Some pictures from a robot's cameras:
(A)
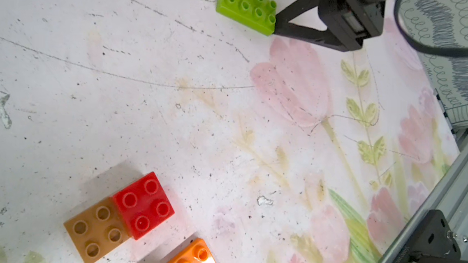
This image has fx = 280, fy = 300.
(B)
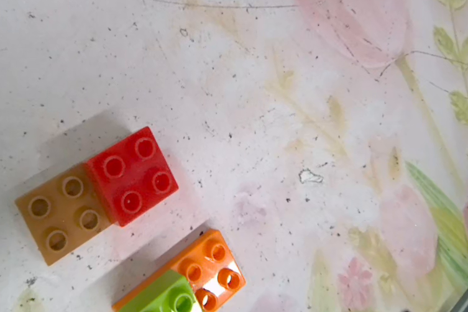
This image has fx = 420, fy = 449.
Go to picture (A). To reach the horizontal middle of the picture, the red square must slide right.
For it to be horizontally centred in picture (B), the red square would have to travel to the right.
